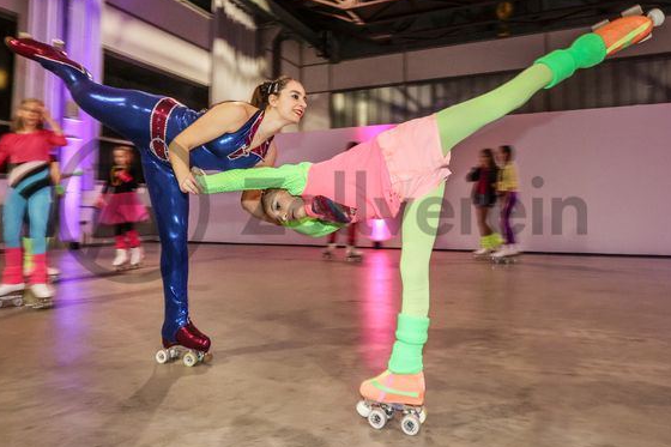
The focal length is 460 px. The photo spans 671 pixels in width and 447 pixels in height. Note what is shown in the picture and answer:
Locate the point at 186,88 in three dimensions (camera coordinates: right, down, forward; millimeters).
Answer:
(-2617, -2377, 7953)

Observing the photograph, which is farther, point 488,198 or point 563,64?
point 488,198

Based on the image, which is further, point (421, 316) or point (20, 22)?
point (20, 22)

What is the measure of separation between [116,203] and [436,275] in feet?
9.84

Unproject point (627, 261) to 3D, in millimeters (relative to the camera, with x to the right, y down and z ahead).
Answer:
(3200, 414, 5214)

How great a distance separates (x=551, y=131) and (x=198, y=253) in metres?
4.89

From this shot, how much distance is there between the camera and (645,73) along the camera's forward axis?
8.42 m

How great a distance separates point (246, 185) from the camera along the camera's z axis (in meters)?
1.18

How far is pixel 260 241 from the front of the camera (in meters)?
7.58

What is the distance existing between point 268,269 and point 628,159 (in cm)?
464

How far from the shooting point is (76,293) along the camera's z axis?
2970mm

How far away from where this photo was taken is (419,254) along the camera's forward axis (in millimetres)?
1191

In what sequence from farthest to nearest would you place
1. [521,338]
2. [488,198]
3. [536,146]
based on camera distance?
[536,146] > [488,198] > [521,338]

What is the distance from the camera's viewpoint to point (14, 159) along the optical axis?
8.23ft

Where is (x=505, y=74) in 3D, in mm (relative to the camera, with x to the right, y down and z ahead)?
(3355, -2955, 9192)

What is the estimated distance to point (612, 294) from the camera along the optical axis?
3082 millimetres

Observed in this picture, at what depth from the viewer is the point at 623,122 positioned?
19.1ft

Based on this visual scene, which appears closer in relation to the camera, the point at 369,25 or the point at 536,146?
the point at 536,146

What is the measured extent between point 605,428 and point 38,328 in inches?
85.3

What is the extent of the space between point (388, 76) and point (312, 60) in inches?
75.8

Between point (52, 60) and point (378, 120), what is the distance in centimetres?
882

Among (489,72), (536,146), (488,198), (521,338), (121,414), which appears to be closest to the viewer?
(121,414)

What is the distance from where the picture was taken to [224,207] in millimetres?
7853
